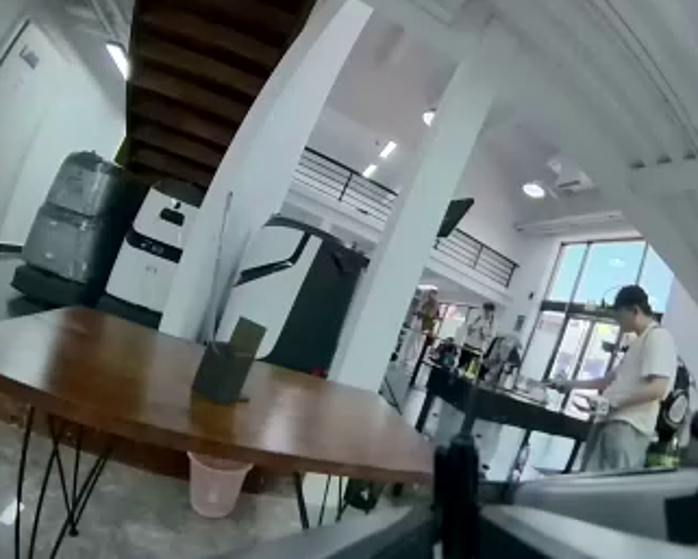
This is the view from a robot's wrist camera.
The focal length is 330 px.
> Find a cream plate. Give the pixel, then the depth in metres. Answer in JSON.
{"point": null, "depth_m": null}
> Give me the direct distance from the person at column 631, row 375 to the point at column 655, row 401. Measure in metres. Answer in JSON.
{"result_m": 0.17}
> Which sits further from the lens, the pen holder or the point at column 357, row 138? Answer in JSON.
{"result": "point at column 357, row 138"}
